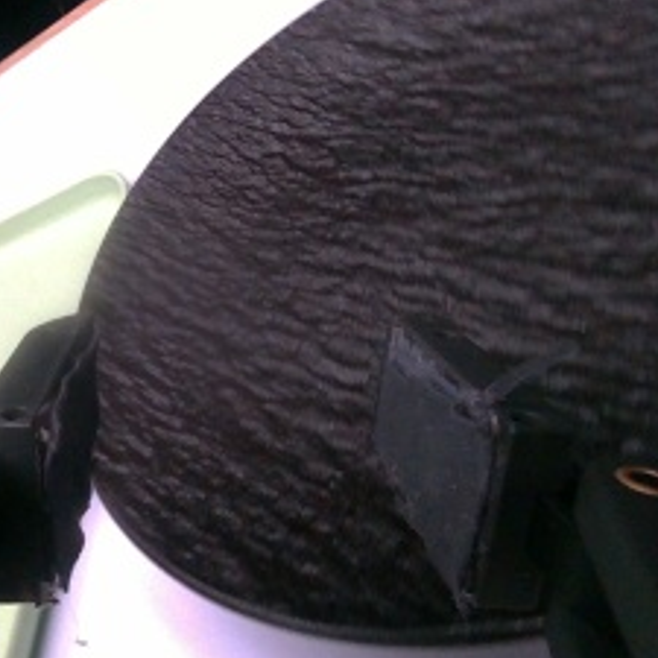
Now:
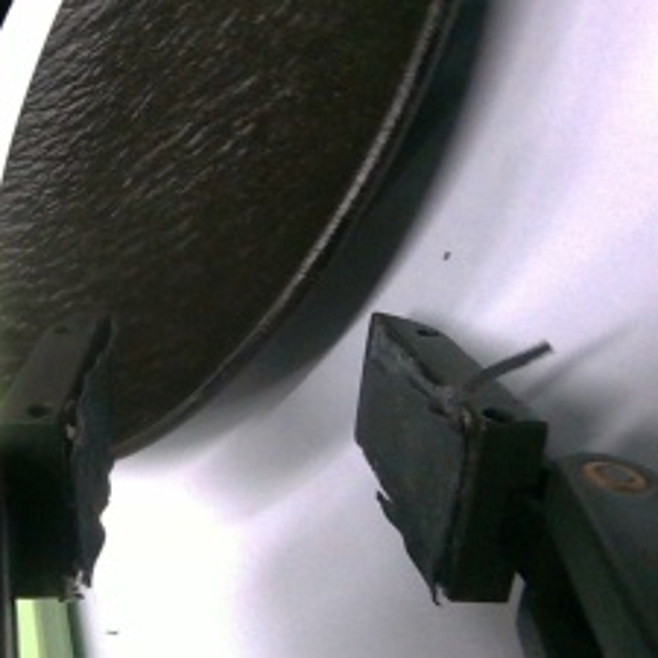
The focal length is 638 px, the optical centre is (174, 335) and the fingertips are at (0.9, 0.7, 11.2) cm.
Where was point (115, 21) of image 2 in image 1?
[384, 61]
